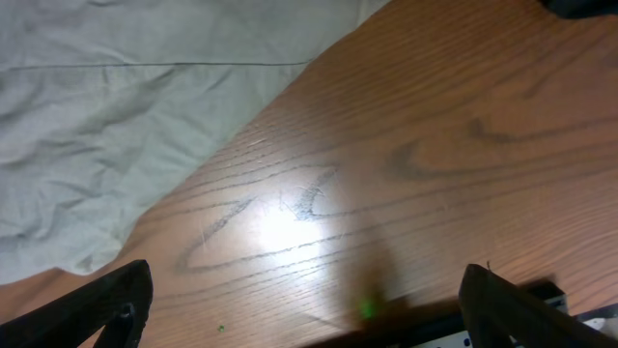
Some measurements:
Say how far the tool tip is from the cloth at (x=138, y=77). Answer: approx 18.4 centimeters
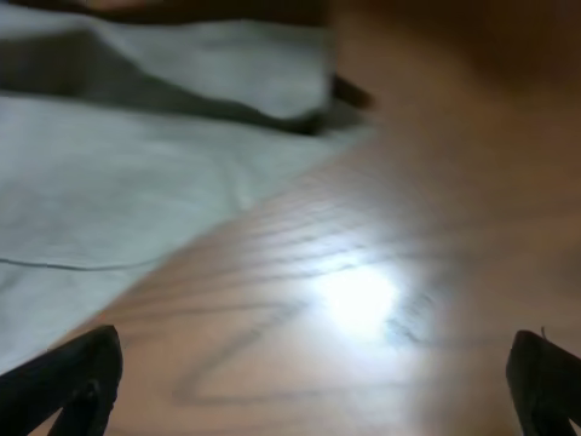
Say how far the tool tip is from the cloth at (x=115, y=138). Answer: approx 15.1 centimeters
